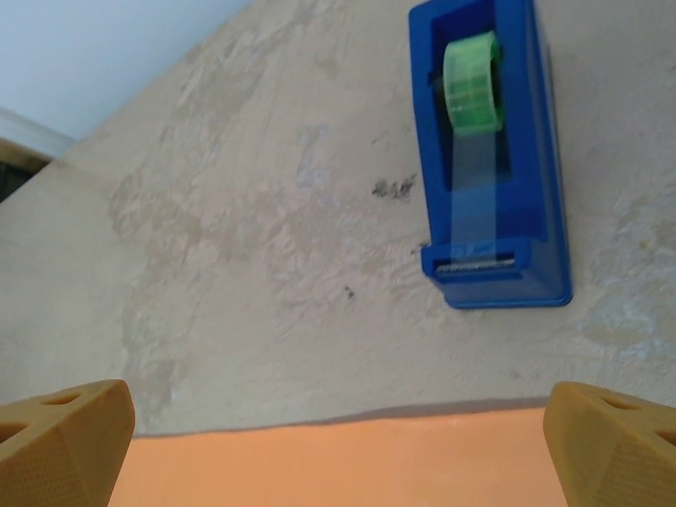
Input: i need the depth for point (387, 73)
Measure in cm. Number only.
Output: 30.0
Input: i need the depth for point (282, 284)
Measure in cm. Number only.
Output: 30.6
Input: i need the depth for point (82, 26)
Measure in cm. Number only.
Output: 46.3
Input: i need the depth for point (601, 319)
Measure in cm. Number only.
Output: 19.4
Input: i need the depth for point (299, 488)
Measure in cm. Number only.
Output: 25.8
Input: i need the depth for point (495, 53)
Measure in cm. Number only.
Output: 17.7
